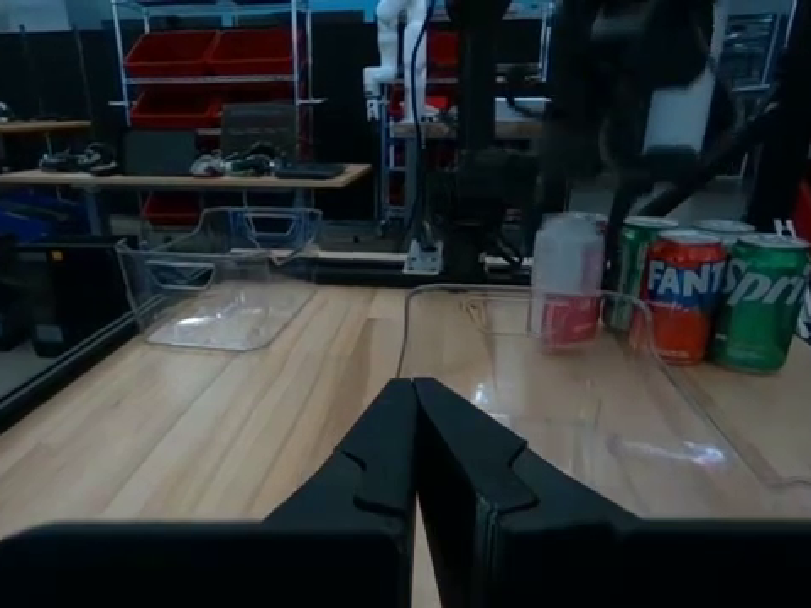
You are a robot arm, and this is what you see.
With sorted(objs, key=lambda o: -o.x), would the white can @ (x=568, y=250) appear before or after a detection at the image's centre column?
Before
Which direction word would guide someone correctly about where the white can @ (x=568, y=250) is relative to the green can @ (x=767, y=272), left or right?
Left
